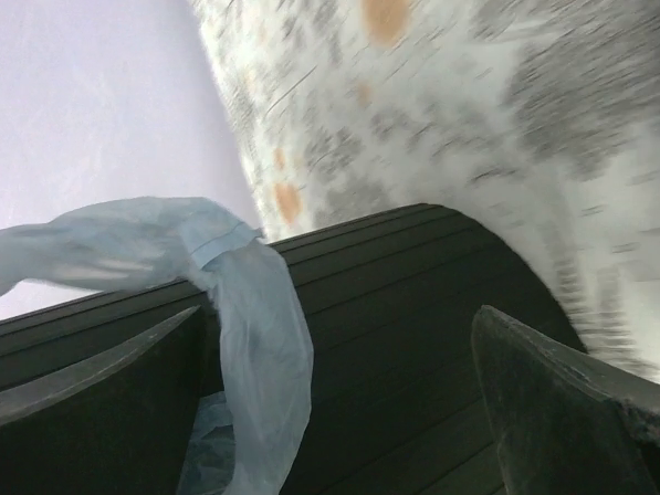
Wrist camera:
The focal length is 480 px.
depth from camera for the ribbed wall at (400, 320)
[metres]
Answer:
0.157 metres
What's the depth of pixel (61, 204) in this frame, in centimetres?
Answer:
54.6 centimetres
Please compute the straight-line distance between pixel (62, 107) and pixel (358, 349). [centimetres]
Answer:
52.7 centimetres
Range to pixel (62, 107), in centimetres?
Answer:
53.6 centimetres
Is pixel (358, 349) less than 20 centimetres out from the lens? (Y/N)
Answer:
Y
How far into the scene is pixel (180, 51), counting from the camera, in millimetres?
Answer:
572 millimetres
